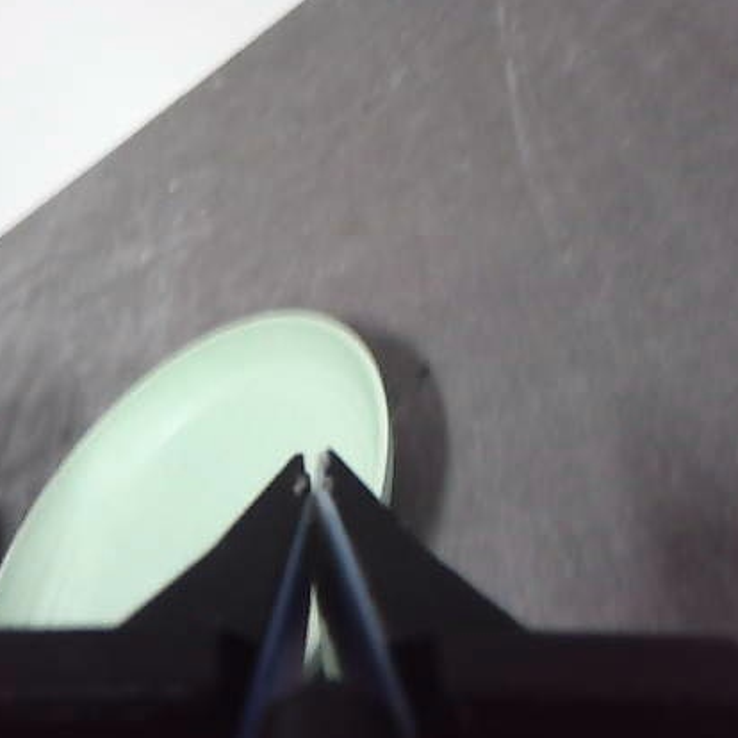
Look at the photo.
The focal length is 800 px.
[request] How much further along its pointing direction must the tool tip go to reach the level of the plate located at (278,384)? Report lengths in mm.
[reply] Around 192 millimeters.
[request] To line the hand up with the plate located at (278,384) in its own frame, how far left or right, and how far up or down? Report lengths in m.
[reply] Left by 0.015 meters and down by 0.077 meters.
